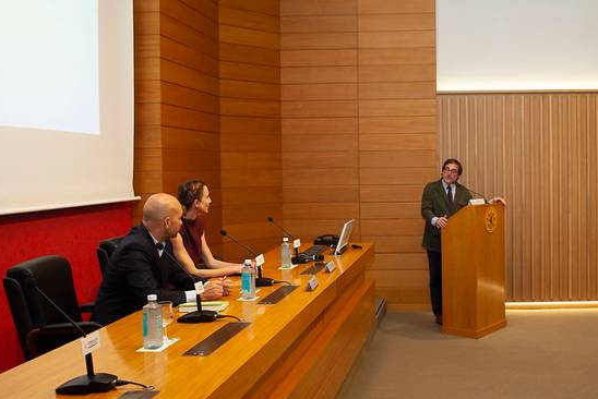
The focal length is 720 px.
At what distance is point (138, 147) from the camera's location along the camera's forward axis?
5.55 metres

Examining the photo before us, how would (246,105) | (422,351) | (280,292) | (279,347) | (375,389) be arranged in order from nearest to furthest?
(279,347), (280,292), (375,389), (422,351), (246,105)

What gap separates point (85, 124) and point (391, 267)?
3842mm

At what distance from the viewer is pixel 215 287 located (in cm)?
359

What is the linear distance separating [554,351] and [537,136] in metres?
2.61

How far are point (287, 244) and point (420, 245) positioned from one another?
3096 millimetres

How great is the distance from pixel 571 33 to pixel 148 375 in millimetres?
6600

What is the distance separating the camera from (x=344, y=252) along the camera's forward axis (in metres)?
5.59

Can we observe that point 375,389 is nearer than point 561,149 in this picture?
Yes

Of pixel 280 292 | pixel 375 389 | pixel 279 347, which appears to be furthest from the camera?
pixel 375 389

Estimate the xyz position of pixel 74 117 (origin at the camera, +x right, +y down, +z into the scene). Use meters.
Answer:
(-1.42, -0.52, 4.59)

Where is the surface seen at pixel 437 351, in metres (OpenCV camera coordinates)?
(1.08, 1.19, 5.62)

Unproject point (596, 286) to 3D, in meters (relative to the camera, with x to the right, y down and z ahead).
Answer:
(3.09, 0.90, 7.41)

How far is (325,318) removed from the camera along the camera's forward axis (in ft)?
14.4

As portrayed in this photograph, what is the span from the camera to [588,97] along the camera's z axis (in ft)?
24.1

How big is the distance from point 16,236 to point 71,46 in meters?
1.25

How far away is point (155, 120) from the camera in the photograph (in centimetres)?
551

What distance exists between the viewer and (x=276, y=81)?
749 cm

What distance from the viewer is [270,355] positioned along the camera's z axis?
2739 millimetres

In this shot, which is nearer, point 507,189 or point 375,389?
point 375,389

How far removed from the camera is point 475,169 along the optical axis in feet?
24.3

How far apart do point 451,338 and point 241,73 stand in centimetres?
319

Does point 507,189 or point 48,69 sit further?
point 507,189
